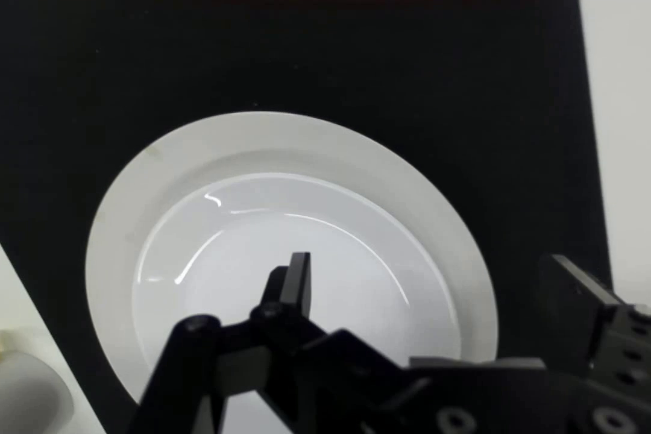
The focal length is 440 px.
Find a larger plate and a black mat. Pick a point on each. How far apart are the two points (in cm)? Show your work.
Larger plate: pixel (250, 135), depth ~ 21.3 cm
Black mat: pixel (335, 54), depth ~ 21.5 cm
Difference in the image plane ~ 5.7 cm
Depth difference = 21.5 - 21.3 = 0.2 cm
Straight-line distance = sqrt(difference in the image plane**2 + depth difference**2) = sqrt(5.7**2 + 0.2**2) = 5.7 cm
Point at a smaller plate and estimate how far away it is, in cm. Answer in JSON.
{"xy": [347, 241], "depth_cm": 23.8}
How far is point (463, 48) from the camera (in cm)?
20.7
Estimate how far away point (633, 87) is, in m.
0.21
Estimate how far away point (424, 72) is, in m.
0.21
